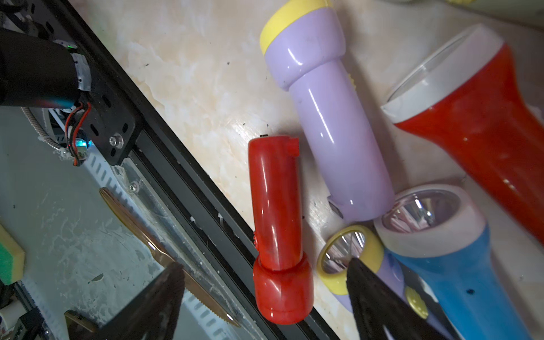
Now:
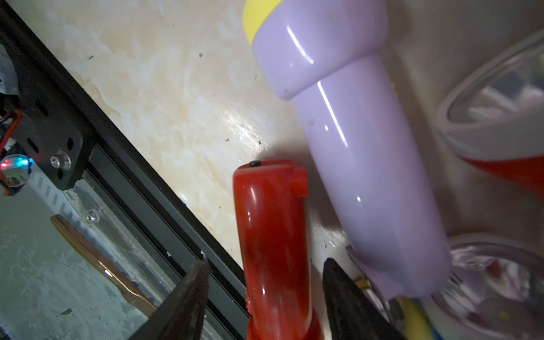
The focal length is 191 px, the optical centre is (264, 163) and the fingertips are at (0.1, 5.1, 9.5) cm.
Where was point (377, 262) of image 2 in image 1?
[344, 196]
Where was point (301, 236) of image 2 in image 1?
[295, 188]
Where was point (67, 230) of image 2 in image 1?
[111, 199]
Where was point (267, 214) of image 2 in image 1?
[271, 171]
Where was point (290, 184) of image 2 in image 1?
[286, 147]
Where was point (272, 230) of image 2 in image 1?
[274, 182]
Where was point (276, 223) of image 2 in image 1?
[277, 177]
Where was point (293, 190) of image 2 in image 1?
[289, 151]
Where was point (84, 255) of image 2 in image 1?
[122, 221]
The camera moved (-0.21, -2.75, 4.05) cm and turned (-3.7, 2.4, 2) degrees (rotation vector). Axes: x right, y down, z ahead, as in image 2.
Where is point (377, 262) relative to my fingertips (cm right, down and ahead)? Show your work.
Same point in image 1: (344, 196)
Lens distortion: small
Without the rotation = (344, 196) rotated by (3.7, -2.4, -2) degrees = (335, 180)
Shift in y = 180 - 262 = -82 px
Pixels from centre = 180 - 163 = 17 px
Depth = (focal length × move down - pixels from centre × move ahead) / shift = (191 × (-2.75) - 17 × 4.05) / (-82) = (-525.25 - 68.85) / (-82) = -594.1 / (-82) = 7.2 cm
Right of the camera ≈ 4.3 cm
Down from the camera ≈ 3.5 cm
From the fingertips = (right, down, depth) - fingertips = (4.3, 3.5, 7.2) - (0.1, 5.1, 9.5) = (4.2, -1.6, -2.3) cm
If I closed now, would that point be between the fingertips? no
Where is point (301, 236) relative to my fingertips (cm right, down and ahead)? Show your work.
Same point in image 1: (295, 188)
Lens distortion: small
Without the rotation = (295, 188) rotated by (3.7, -2.4, -2) degrees = (287, 174)
Shift in y = 174 - 236 = -62 px
Pixels from centre = 174 - 163 = 11 px
Depth = (focal length × move down - pixels from centre × move ahead) / shift = (191 × (-2.75) - 11 × 4.05) / (-62) = (-525.25 - 44.55) / (-62) = -569.8 / (-62) = 9.2 cm
Right of the camera ≈ 1.8 cm
Down from the camera ≈ 3.3 cm
From the fingertips = (right, down, depth) - fingertips = (1.8, 3.3, 9.2) - (0.1, 5.1, 9.5) = (1.7, -1.8, -0.3) cm
If I closed now, would that point be between the fingertips? maybe
